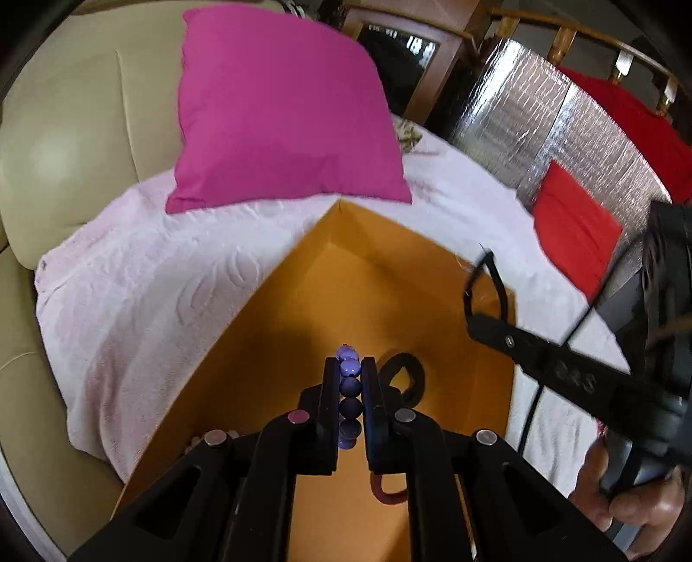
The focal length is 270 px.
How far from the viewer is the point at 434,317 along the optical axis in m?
0.262

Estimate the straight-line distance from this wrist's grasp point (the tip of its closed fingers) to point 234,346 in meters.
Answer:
0.079

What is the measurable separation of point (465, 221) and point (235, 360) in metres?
0.502

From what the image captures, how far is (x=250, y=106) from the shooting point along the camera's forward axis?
23.1cm

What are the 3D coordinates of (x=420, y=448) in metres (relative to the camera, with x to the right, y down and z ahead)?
(0.020, 0.040, 0.060)

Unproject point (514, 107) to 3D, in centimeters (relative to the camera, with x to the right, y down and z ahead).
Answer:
(61.1, -67.7, 61.8)

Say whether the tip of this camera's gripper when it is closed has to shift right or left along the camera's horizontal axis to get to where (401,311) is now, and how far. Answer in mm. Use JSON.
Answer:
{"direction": "right", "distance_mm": 55}

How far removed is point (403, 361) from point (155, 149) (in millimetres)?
395

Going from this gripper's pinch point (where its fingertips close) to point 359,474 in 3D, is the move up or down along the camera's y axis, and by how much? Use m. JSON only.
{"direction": "down", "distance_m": 0.093}

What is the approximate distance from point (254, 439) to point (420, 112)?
913 mm

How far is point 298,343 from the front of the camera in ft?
0.686

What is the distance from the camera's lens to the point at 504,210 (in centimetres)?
51.6

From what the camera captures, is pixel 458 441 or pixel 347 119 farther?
pixel 347 119

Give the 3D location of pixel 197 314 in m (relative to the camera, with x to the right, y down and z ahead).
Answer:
(-0.125, 0.016, 0.201)

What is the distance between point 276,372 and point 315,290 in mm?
86

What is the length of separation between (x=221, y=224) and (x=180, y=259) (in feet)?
0.221

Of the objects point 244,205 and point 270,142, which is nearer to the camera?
point 270,142

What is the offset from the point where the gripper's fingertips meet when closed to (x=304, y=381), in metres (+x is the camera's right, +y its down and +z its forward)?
(-0.030, 0.030, 0.061)

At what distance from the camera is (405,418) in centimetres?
7.4

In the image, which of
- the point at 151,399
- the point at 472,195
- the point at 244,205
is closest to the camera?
the point at 151,399

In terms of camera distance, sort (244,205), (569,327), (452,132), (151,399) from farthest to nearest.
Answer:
(452,132)
(569,327)
(244,205)
(151,399)

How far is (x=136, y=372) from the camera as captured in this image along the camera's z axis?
0.515ft

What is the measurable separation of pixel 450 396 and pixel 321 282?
16.0 cm

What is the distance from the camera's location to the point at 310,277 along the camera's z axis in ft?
0.822

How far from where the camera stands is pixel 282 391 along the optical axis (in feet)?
0.602

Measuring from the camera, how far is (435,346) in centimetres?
24.0

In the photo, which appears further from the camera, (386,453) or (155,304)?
(155,304)
